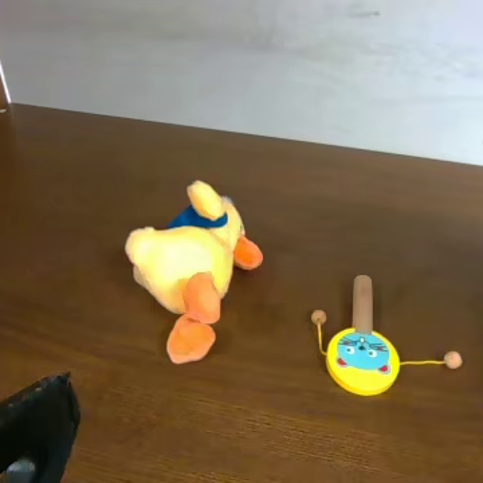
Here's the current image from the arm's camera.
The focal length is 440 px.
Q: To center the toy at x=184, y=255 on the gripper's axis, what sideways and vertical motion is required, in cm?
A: left: 7.1 cm, down: 7.0 cm
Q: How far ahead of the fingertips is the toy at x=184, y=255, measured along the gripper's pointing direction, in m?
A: ~0.199 m
